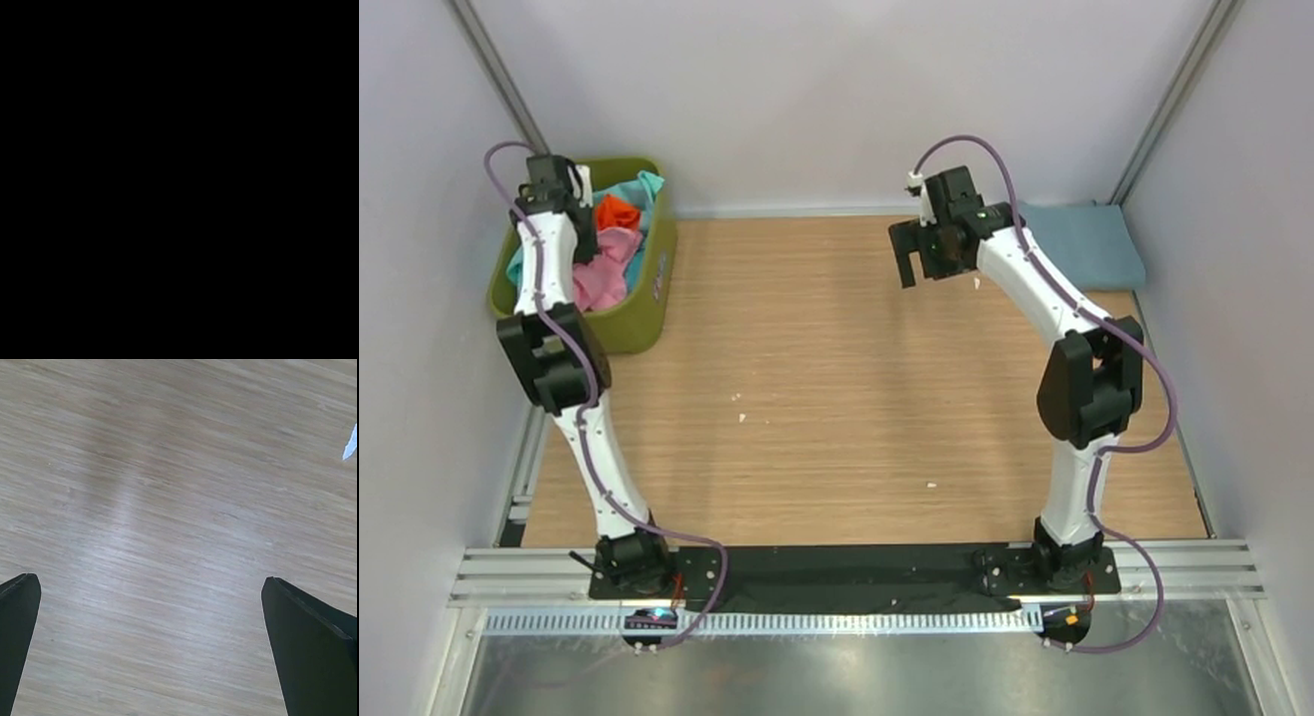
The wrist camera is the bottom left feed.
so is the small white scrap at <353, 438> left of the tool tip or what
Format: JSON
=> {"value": false}
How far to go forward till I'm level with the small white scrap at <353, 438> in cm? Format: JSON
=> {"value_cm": 14.9}
